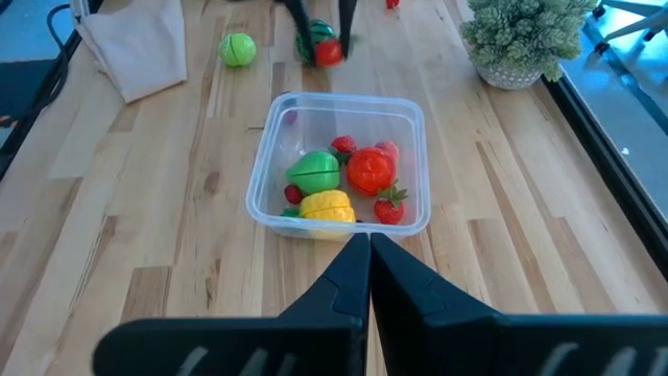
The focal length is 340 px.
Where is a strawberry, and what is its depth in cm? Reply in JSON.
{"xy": [388, 207], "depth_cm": 36.1}
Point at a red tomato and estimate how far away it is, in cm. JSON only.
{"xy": [372, 168], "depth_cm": 36.4}
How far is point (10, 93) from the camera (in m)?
0.480
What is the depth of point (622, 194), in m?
0.388
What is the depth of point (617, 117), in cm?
155.7
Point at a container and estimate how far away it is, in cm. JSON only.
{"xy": [311, 118], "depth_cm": 40.5}
